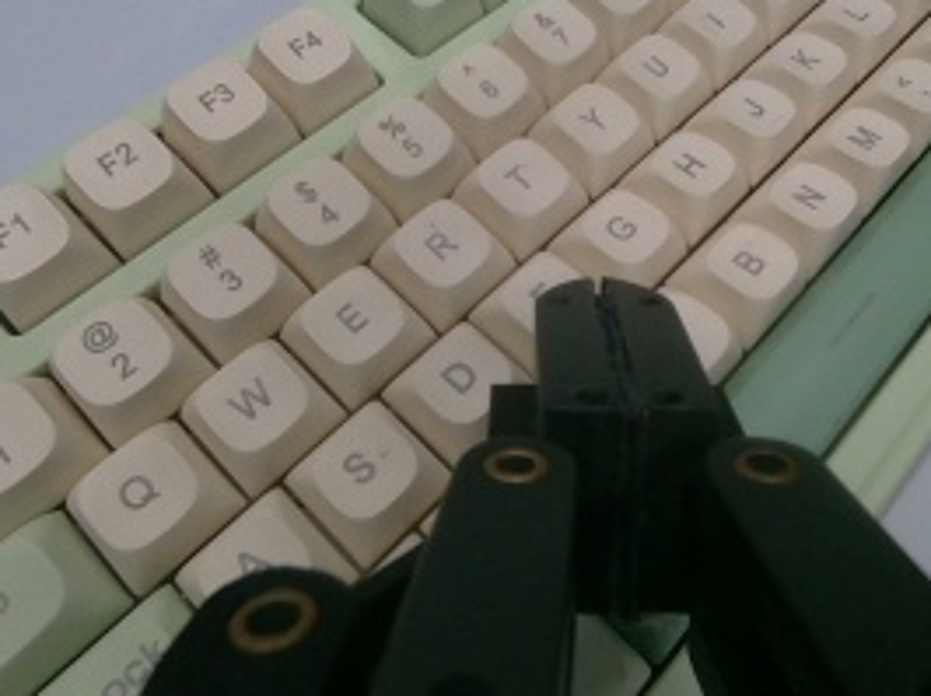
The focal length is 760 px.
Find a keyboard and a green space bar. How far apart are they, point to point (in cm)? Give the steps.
Keyboard: pixel (768, 99), depth: about 14.4 cm
Green space bar: pixel (810, 375), depth: about 11.7 cm
Gap in the image plane: about 5.0 cm
Depth gap = 14.4 - 11.7 = 2.7 cm
Straight-line distance = sqrt(gap in the image plane^2 + depth gap^2) = sqrt(5.0^2 + 2.7^2) = 5.7 cm
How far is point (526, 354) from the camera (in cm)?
11.6
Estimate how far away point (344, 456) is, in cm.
10.7
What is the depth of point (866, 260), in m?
0.128
